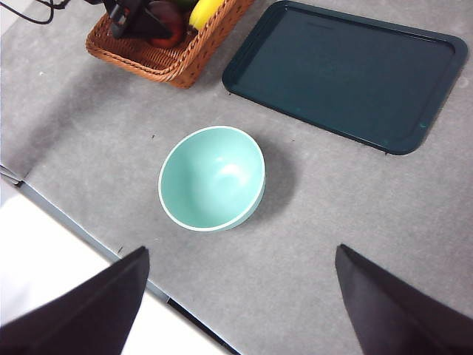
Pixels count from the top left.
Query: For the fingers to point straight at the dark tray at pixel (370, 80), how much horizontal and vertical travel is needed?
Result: Right 151mm; up 34mm
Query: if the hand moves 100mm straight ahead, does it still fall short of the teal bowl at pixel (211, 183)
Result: Yes
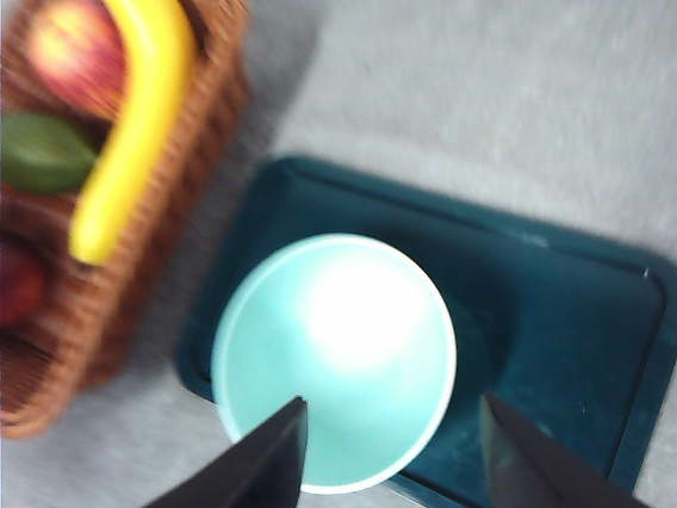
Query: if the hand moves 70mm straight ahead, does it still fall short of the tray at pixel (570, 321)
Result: Yes
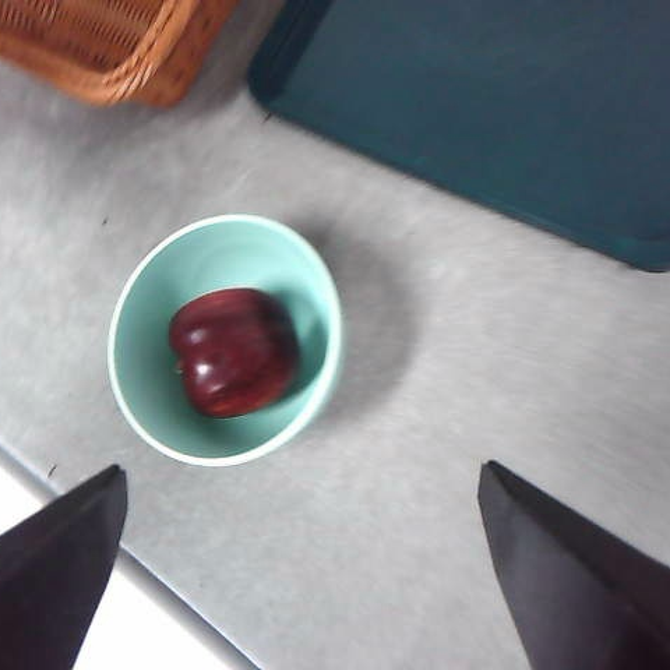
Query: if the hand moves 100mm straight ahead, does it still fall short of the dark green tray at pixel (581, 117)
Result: Yes
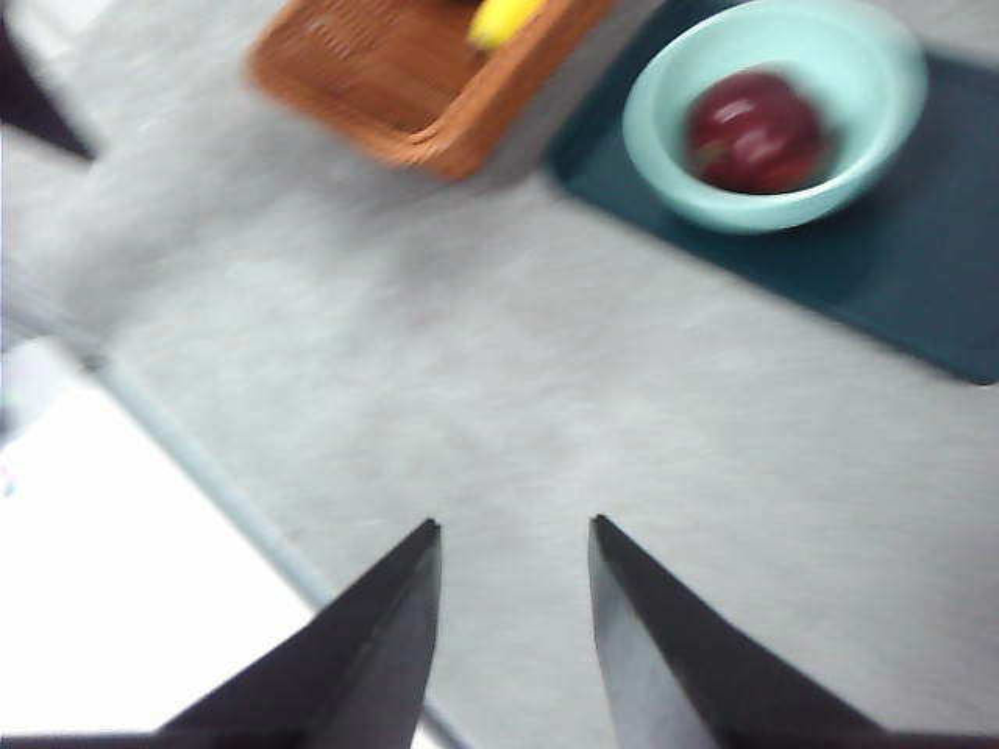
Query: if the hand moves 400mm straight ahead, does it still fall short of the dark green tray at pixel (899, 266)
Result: No
